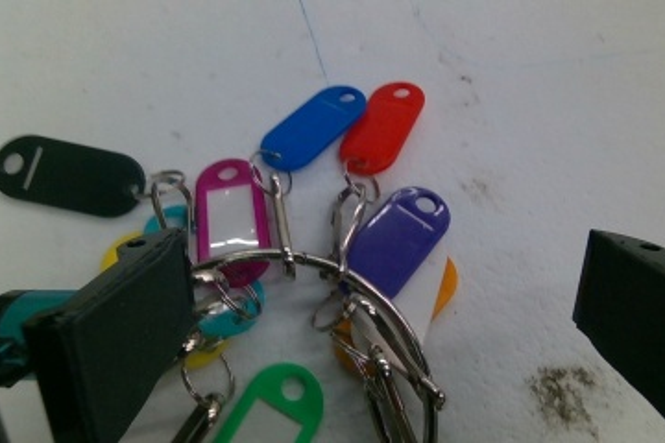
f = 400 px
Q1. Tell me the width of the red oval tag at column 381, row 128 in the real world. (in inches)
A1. 0.7 in.

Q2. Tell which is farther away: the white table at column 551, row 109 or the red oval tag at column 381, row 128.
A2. The white table.

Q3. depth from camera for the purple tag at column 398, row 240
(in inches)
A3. 4.9 in.

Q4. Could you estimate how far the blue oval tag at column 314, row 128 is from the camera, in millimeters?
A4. 147 mm.

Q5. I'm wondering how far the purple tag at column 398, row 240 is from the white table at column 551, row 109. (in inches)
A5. 4.0 in.

